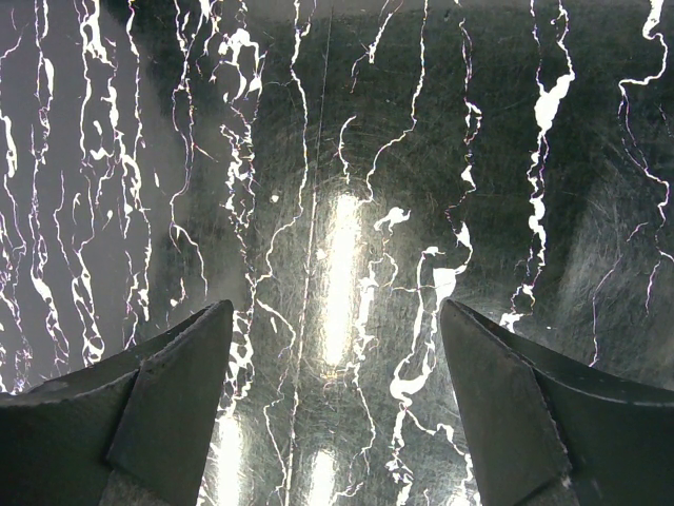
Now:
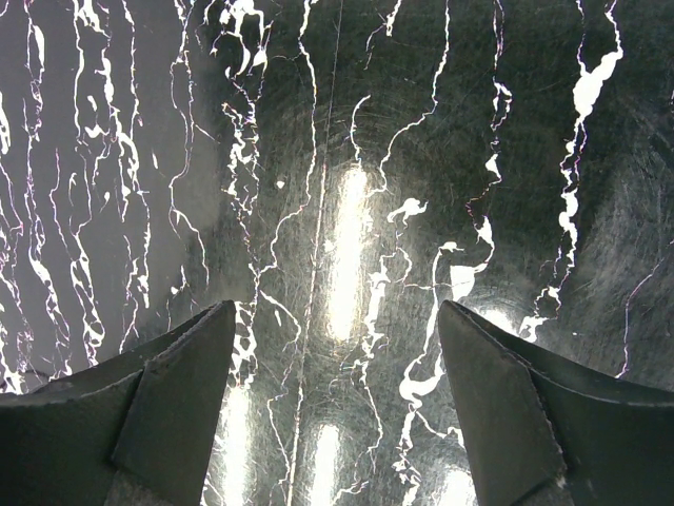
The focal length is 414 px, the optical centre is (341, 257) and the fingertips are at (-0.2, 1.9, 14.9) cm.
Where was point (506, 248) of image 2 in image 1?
[483, 250]
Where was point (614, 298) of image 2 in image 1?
[582, 293]
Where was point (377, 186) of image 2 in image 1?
[364, 197]
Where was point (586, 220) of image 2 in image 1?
[553, 222]
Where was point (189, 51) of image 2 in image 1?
[190, 79]
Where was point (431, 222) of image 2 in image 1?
[414, 229]
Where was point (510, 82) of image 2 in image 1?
[479, 102]
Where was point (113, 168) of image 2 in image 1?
[116, 187]
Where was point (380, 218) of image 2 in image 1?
[368, 227]
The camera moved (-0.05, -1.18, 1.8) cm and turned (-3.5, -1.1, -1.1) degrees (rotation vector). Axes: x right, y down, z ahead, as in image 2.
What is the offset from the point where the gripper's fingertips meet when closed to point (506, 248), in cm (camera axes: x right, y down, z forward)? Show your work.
In image 1: (483, 250)
Lens distortion: small
With the camera's turn undone = (483, 250) rotated by (3.5, 1.1, 1.1) degrees = (493, 227)
Shift in y = 227 - 248 = -21 px
Pixels from centre = 227 - 257 = -30 px
Depth = (focal length * move down - pixels from centre * move ahead) / shift = (414 * (-1.18) - (-30) * 1.8) / (-21) = (-488.52 - (-54)) / (-21) = -434.52 / (-21) = 20.7 cm
Right of the camera = (x - centre x) * depth / focal length = (506 - 341) * 20.7 / 414 = 8.2 cm
Down from the camera = (y - centre y) * depth / focal length = (248 - 257) * 20.7 / 414 = -0.4 cm
From the fingertips = (right, down, depth) - fingertips = (8.2, -0.4, 20.7) - (-0.2, 1.9, 14.9) = (8.4, -2.3, 5.8) cm
Would the fingertips close on that exact spot? no
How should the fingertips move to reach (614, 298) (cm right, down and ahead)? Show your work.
In image 1: (582, 293)
Lens distortion: small
With the camera's turn undone = (582, 293) rotated by (3.5, 1.1, 1.1) degrees = (591, 273)
Shift in y = 273 - 298 = -25 px
Pixels from centre = 273 - 257 = 16 px
Depth = (focal length * move down - pixels from centre * move ahead) / shift = (414 * (-1.18) - 16 * 1.8) / (-25) = (-488.52 - 28.8) / (-25) = -517.32 / (-25) = 20.7 cm
Right of the camera ≈ 13.9 cm
Down from the camera ≈ 2.1 cm
From the fingertips = (right, down, depth) - fingertips = (13.9, 2.1, 20.7) - (-0.2, 1.9, 14.9) = (14.1, 0.2, 5.8) cm
Would the fingertips close on that exact spot? no
